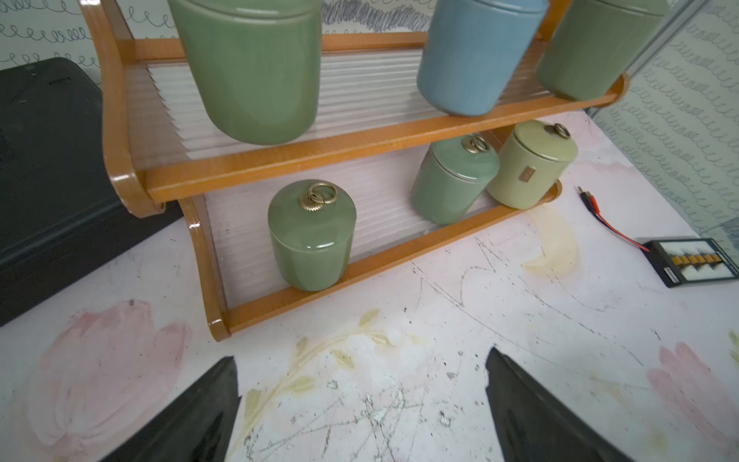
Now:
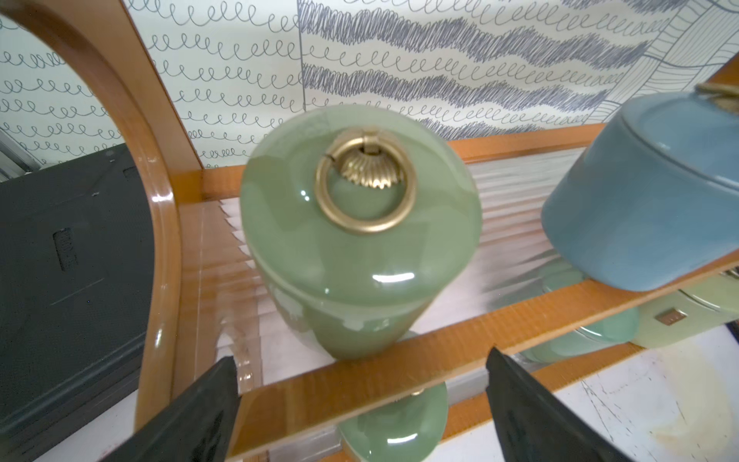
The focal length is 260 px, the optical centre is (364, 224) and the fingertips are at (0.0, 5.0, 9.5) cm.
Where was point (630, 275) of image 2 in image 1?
[464, 97]
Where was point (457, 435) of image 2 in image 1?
[377, 271]
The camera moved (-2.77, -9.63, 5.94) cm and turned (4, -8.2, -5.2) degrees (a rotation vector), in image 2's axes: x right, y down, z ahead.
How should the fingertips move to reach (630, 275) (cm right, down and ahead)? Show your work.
Match in image 1: (464, 97)
Lens distortion: small, but non-square pixels can throw off triangulation
Estimated depth ≈ 13.9 cm
Right of the camera ≈ 14.3 cm
Down from the camera ≈ 2.5 cm
From the fingertips = (right, down, depth) - fingertips = (14.3, 2.5, 13.9) - (0.0, 5.0, 9.5) = (14.3, -2.5, 4.4) cm
Between the fingers? no
